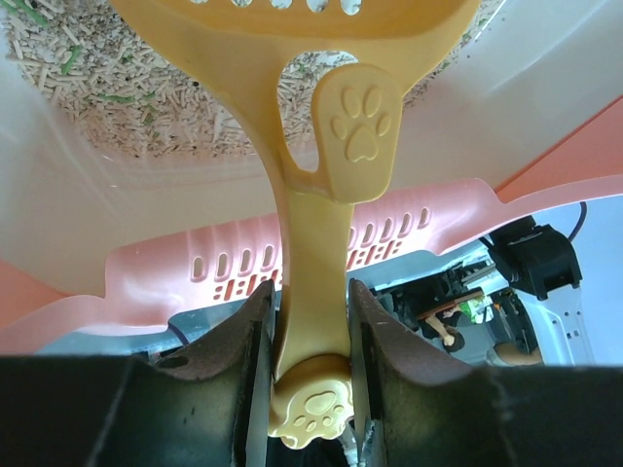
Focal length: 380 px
The object referred to as the paw-print handle at (357,97) is roughly 33 millimeters long.
The physical width of the paw-print handle at (357,97) comes out to 20 millimeters.
The vector from the yellow litter scoop at (232,48) to the paw-print handle at (357,97) has a length of 31 millimeters.
